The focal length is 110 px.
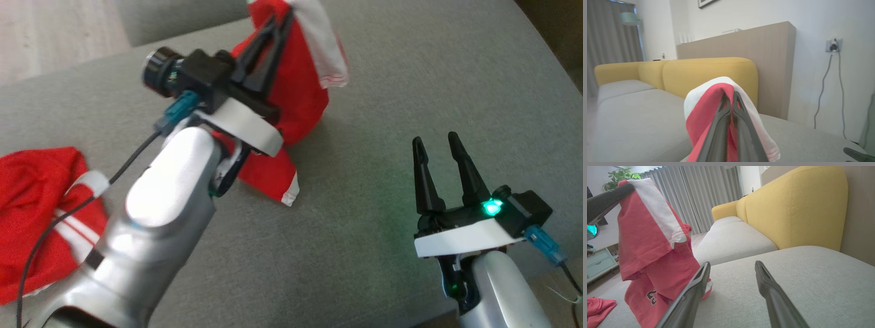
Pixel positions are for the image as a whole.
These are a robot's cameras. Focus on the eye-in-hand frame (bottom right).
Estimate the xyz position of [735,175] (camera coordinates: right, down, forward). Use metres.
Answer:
(0.118, -2.297, 3.105)

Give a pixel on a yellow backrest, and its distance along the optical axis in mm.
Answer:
[796, 206], 491 mm

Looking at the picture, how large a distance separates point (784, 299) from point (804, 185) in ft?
1.905

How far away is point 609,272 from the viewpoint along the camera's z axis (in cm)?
200.0

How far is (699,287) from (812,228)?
0.621 m

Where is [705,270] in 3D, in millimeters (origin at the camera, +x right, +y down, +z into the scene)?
(-22, 13, 96)

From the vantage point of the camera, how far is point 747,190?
2430 millimetres

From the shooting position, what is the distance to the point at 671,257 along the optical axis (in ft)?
0.642

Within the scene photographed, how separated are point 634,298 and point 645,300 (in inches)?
0.92

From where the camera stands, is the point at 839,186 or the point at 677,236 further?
the point at 839,186

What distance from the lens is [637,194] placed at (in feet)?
0.542

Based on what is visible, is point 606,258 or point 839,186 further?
point 606,258

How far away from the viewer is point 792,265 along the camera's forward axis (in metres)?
0.329

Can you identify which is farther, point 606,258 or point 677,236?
point 606,258

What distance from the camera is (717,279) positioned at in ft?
1.136

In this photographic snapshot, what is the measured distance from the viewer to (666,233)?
17.4cm

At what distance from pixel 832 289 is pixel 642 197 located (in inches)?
15.37

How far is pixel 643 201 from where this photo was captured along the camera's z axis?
0.168 m
